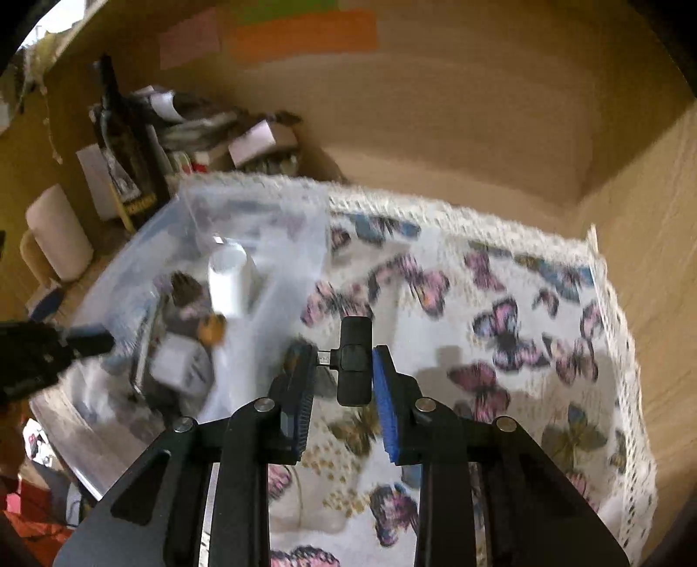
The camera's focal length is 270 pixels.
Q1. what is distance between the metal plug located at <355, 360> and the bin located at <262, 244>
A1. 194 mm

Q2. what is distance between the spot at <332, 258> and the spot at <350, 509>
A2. 218 mm

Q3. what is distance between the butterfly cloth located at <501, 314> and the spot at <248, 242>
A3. 266 mm

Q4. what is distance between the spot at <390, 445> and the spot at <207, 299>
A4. 218 mm

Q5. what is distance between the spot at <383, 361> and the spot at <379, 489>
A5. 99 mm

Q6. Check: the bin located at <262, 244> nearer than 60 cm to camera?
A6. yes

